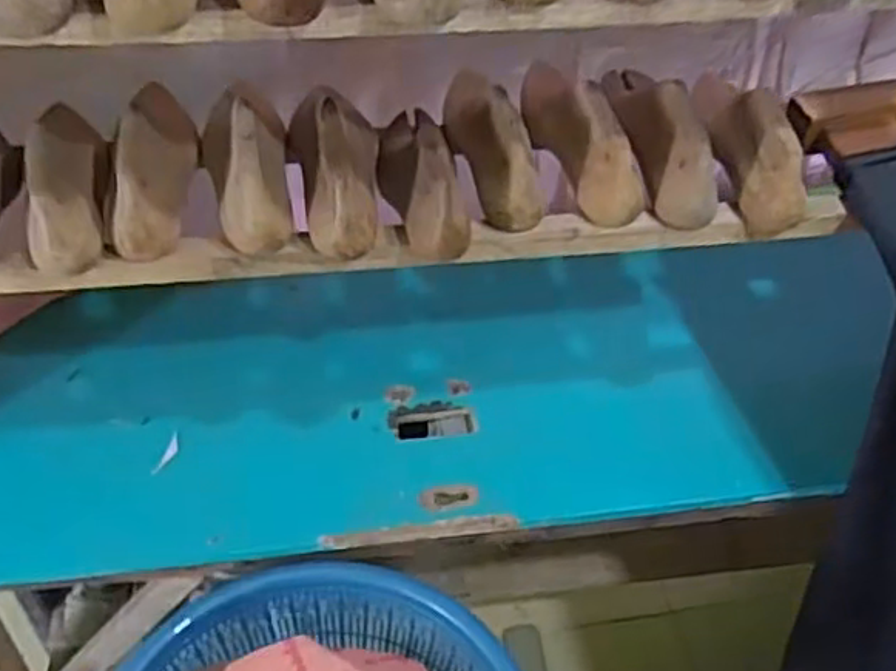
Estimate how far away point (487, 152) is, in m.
0.777
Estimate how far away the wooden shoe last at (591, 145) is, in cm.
81.6
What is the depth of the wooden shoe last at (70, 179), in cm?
76.3
